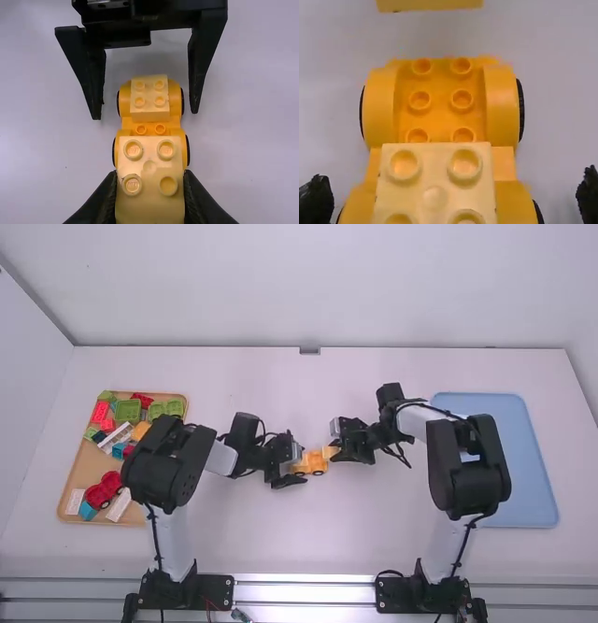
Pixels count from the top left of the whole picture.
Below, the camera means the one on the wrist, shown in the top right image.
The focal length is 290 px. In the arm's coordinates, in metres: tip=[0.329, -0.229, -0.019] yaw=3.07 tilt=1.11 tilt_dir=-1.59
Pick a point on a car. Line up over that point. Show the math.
Car: pixel (440, 93)
Spot straight below the gripper: (451, 191)
Offset right in the image ≈ -0.003 m
Offset up in the image ≈ 0.037 m
Image right, in the arm's axes = (cos(yaw), sin(yaw)) = (cos(3.07), sin(3.07)) = (-0.997, 0.072)
Image up, in the arm's axes = (-sin(yaw), cos(yaw)) = (-0.072, -0.997)
Move = offset right × image right + offset up × image up = -0.003 × (-0.997, 0.072) + 0.037 × (-0.072, -0.997) = (0.000, -0.037) m
Target = tip + move = (0.329, -0.229) + (0.000, -0.037) = (0.329, -0.266) m
Length of the move = √(0.000² + (-0.037)²) = 0.037 m
Lined up already (within 0.02 m)? 0.037 ≥ 0.02, so no
